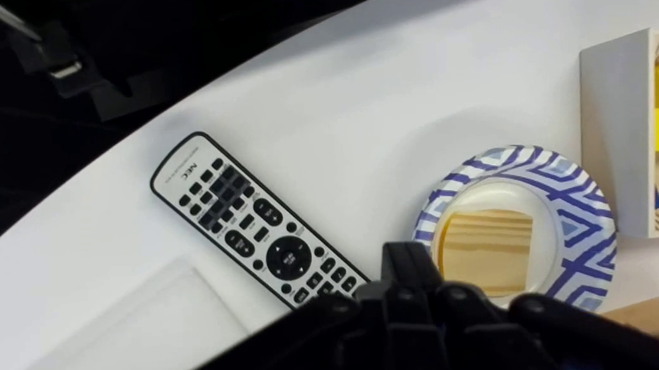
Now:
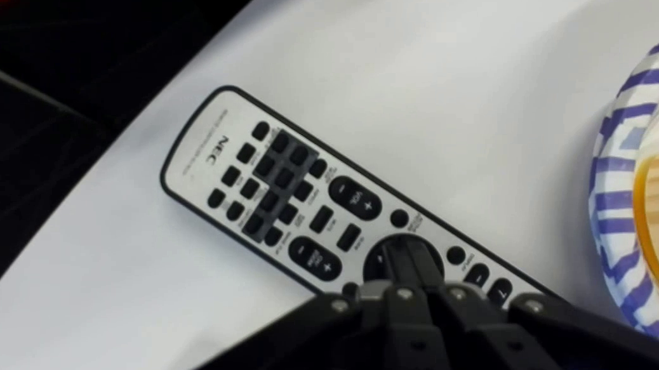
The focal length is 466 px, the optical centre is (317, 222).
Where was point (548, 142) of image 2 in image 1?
[407, 190]
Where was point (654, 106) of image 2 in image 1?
[456, 192]
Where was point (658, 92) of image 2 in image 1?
[459, 186]
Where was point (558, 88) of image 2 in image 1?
[421, 160]
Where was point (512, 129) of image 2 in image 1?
[390, 177]
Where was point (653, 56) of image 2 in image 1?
[463, 166]
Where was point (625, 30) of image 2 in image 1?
[464, 137]
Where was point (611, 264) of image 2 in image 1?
hidden
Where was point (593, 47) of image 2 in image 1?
[445, 142]
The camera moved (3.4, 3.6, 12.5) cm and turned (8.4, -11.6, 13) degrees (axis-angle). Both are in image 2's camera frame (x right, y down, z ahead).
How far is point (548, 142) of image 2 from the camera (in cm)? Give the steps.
Match in image 1: (407, 190)
Lens distortion: small
Without the rotation = (407, 190) rotated by (-8.4, 11.6, -13) degrees = (507, 226)
Parallax in y = 226 - 142 = 84 px
Pixels from centre = 226 - 222 = 4 px
Depth = (focal length * move down - pixels from centre * move ahead) / parallax = (466 * 3.6 - 4 * 12.5) / 84 = (1677.6 - 50) / 84 = 1627.6 / 84 = 19.4 cm
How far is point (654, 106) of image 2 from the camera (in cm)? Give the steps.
Match in image 1: (456, 192)
Lens distortion: small
Without the rotation = (456, 192) rotated by (-8.4, 11.6, -13) degrees = (562, 216)
Parallax in y = 216 - 106 = 110 px
Pixels from centre = 216 - 222 = -6 px
Depth = (focal length * move down - pixels from centre * move ahead) / parallax = (466 * 3.6 - (-6) * 12.5) / 110 = (1677.6 - (-75)) / 110 = 1752.6 / 110 = 15.9 cm
